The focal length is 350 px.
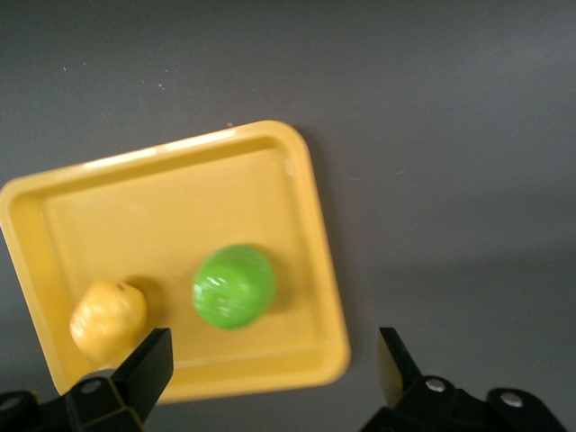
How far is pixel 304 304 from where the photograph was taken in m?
0.355

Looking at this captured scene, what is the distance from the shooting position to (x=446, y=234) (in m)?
0.334

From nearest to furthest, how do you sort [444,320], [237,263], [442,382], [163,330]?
[442,382], [163,330], [237,263], [444,320]

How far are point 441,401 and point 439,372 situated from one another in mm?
305

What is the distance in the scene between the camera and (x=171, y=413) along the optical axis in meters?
0.398

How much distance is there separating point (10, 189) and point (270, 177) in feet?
0.840

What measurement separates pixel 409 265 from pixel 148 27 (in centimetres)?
34.1

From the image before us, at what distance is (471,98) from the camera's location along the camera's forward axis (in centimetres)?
31.2

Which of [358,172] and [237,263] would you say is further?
[358,172]

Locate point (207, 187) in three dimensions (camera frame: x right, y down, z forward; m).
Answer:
(-0.082, -0.030, 0.347)

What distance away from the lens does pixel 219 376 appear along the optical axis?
360 millimetres

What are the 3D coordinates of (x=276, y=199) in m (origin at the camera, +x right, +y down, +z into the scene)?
(-0.013, -0.018, 0.340)

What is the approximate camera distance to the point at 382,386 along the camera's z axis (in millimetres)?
136

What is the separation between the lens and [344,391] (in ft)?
1.220

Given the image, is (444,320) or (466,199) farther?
(444,320)

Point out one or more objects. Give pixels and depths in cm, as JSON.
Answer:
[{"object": "apple", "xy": [234, 286], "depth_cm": 28.1}, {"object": "tray", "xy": [297, 180], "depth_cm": 31.4}, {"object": "potato", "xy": [106, 320], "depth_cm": 31.8}]

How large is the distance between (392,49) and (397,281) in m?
0.218

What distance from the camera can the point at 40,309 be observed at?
35.1 centimetres
